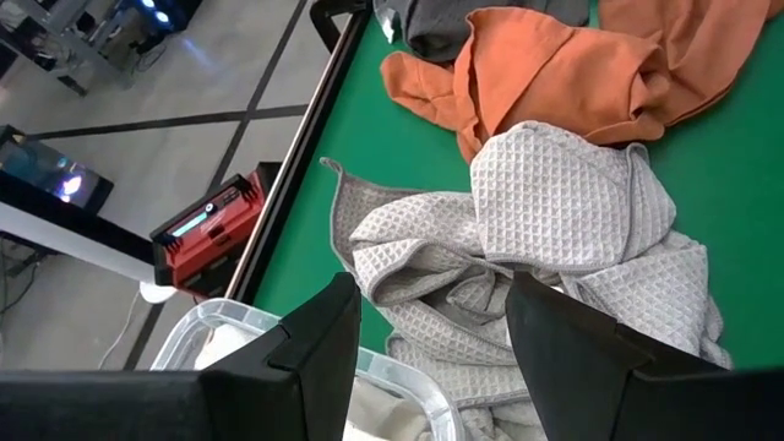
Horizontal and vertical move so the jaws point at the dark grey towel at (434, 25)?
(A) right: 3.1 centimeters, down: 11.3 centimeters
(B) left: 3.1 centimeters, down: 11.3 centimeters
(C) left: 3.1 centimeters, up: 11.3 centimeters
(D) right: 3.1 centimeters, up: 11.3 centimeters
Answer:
(D)
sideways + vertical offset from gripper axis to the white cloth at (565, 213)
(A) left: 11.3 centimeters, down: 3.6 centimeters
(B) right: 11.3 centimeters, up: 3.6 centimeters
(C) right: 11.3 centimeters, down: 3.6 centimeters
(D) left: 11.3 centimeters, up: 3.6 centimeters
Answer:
(C)
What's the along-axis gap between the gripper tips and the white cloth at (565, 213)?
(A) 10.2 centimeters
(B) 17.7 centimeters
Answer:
(B)
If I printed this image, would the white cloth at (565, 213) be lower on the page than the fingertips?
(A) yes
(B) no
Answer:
(B)
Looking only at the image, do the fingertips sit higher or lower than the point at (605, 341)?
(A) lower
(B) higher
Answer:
(B)
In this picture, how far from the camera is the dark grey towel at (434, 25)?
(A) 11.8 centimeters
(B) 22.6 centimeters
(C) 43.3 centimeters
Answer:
(C)
